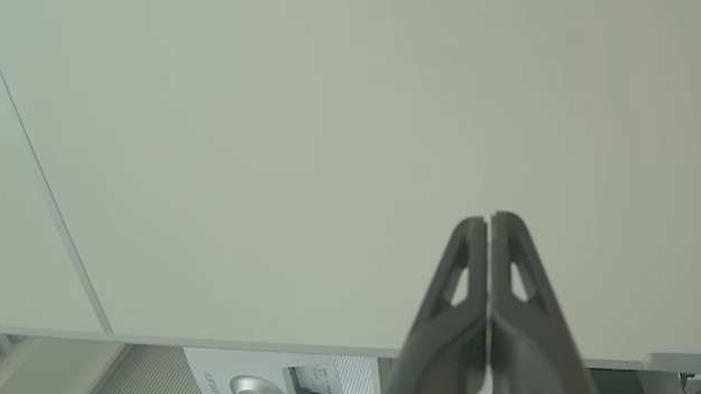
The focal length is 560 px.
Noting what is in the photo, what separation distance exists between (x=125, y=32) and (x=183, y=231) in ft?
1.064

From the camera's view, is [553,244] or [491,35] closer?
[491,35]

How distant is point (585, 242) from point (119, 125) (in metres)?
0.708

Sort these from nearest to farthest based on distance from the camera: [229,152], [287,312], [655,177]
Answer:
[655,177], [229,152], [287,312]

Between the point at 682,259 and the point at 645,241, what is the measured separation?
7.4 centimetres

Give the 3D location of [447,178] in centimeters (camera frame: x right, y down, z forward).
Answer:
(14.0, -2.5, 81.5)

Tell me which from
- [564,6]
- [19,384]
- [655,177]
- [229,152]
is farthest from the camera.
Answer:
[19,384]

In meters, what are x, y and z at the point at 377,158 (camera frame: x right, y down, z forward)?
(0.039, -0.055, 0.822)

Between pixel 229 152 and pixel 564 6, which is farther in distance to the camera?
pixel 229 152

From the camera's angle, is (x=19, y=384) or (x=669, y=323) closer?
(x=669, y=323)

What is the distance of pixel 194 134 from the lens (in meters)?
0.867

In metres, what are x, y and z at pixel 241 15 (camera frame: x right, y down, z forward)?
(-0.140, -0.236, 0.751)

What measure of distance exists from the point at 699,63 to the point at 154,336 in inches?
39.57

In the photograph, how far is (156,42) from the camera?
0.799m

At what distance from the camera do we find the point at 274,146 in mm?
849

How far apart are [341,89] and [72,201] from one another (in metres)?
0.482

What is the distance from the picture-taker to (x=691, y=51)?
630mm

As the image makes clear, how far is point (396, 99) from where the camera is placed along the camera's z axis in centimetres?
76.5

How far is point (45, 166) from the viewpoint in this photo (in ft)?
3.134

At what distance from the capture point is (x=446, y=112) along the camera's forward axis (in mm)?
758

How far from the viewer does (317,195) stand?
2.891 feet

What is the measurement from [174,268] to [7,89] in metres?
0.357

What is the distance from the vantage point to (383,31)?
2.349 feet
